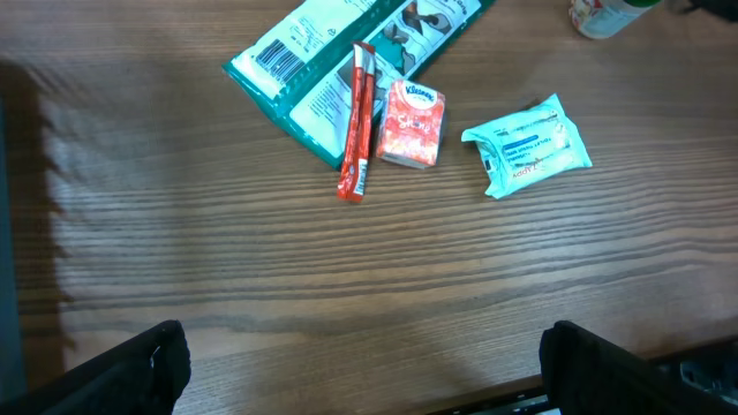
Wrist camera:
1. From where the camera is, is point (141, 258) the more distant one compared to point (472, 59)?
no
2. Give me the range from the camera to point (483, 97).
39.7 centimetres
3. Let me check the distance from point (141, 258) to point (461, 253).
28.9 centimetres
4. Distance to point (680, 70) exceeds distance to point (68, 312) by how much?
15.2 centimetres
